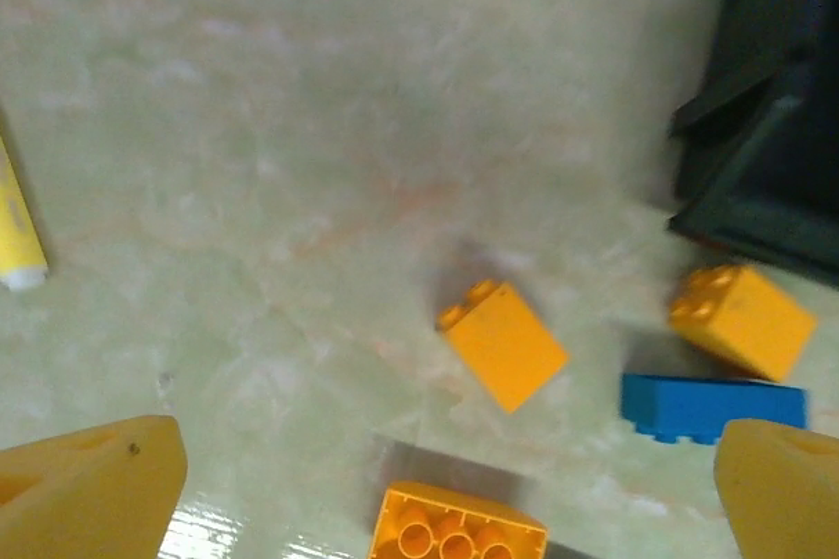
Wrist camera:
(1) If I flick the small blue brick at 668,408 sideways toward whichever left-or-right border of the image is farthest, does it go left or right?
Solution: left
(2) Sliding the orange lego at 492,331 toward the small blue brick at 668,408? Push it left or right, as the camera sees it?
Solution: right
